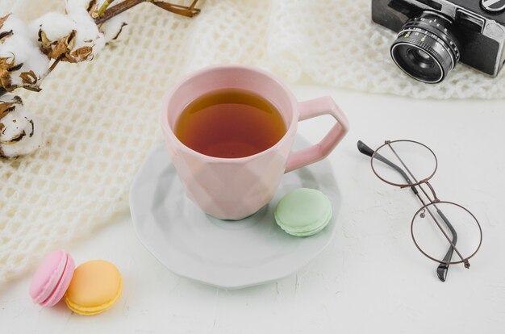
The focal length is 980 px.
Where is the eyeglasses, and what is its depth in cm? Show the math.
Location: (435, 213)
Edges: (386, 140), (469, 266)
Span in the image = sqrt((469 - 386)^2 + (266 - 140)^2) = 151 px
Physical span ≈ 11.4 cm
Depth = focal length * physical span / span in the image = 980 * 11.4 / 151 = 74.0 cm
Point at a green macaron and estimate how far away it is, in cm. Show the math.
Location: (303, 212)
Edges: (275, 218), (331, 206)
Span in the image = sqrt((331 - 275)^2 + (218 - 206)^2) = 57 px
Physical span ≈ 4.1 cm
Depth = focal length * physical span / span in the image = 980 * 4.1 / 57 = 70.5 cm
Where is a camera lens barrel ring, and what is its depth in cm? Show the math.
Location: (426, 48)
Edges: (422, 81), (431, 12)
Span in the image = sqrt((431 - 422)^2 + (81 - 12)^2) = 70 px
Physical span ≈ 5.6 cm
Depth = focal length * physical span / span in the image = 980 * 5.6 / 70 = 78.4 cm
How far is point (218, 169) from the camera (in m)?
0.651
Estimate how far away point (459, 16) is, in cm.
78.1
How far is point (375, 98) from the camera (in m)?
0.822
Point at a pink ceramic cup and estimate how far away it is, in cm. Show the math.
Location: (253, 170)
Edges: (176, 169), (337, 107)
Span in the image = sqrt((337 - 176)^2 + (169 - 107)^2) = 173 px
Physical span ≈ 12.0 cm
Depth = focal length * physical span / span in the image = 980 * 12.0 / 173 = 68.0 cm
